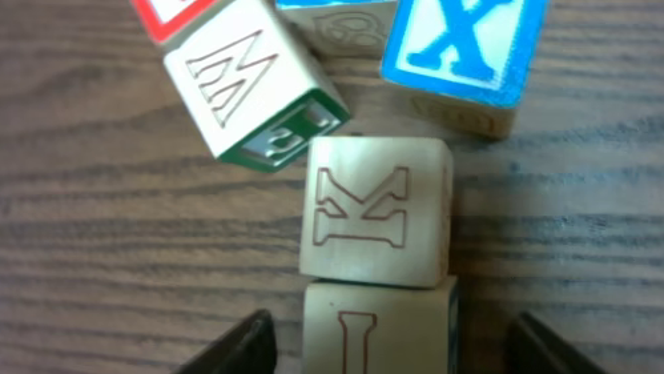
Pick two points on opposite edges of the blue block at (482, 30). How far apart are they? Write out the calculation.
Real size ≈ 2.9 cm
Endpoints: (399, 10), (536, 43)
Apparent size = √((536 - 399)² + (43 - 10)²) = 141 px
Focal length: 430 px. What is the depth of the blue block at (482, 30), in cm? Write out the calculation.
Depth = focal length × real size / apparent size = 430 × 2.9 / 141 = 8.8 cm
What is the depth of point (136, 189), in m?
0.137
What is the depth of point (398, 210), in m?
0.088
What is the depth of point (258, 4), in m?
0.100
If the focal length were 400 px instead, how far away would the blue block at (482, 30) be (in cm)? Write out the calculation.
Depth = focal length × real size / apparent size = 400 × 2.9 / 141 = 8.2 cm
